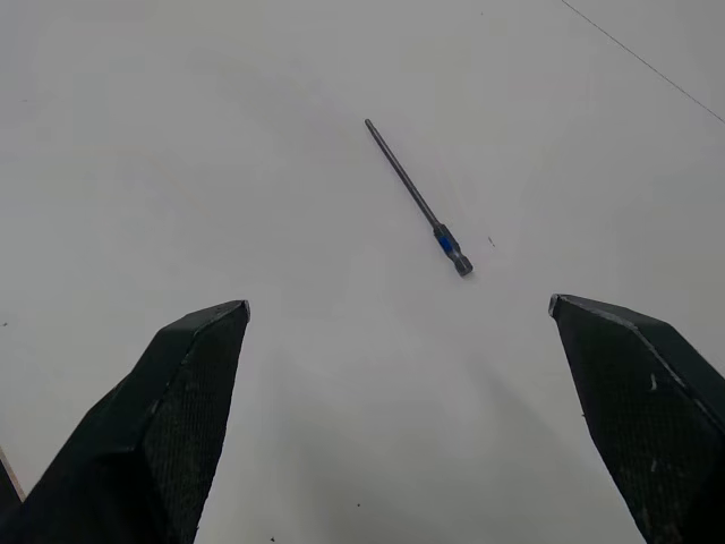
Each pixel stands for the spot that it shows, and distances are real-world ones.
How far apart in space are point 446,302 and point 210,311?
117 mm

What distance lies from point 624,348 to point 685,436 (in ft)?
0.054

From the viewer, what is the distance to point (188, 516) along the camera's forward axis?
68 mm

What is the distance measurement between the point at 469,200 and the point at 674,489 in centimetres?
15.9

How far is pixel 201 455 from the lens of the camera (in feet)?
0.239

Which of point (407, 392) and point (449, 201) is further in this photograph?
point (449, 201)

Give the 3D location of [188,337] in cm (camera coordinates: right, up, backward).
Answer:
(-2.8, -1.0, -7.4)

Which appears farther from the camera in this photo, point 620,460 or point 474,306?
point 474,306

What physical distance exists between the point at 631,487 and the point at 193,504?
70 millimetres

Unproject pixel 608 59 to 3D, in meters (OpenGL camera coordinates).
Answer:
(0.157, 0.134, -0.276)

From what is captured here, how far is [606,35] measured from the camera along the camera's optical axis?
0.285m

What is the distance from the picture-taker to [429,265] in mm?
195

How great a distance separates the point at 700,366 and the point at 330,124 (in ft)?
0.623

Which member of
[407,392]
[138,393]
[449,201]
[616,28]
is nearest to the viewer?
[138,393]

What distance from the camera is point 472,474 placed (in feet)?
0.479

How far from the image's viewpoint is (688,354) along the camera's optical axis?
67mm

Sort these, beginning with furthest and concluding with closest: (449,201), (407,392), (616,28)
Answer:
(616,28), (449,201), (407,392)

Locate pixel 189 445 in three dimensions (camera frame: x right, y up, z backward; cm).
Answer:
(-2.6, -2.6, -6.8)

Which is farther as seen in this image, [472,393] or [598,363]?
[472,393]

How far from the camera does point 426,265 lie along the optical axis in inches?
7.66

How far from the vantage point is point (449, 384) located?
16.5 cm

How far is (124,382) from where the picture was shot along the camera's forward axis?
0.064 meters

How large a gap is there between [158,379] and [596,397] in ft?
0.248
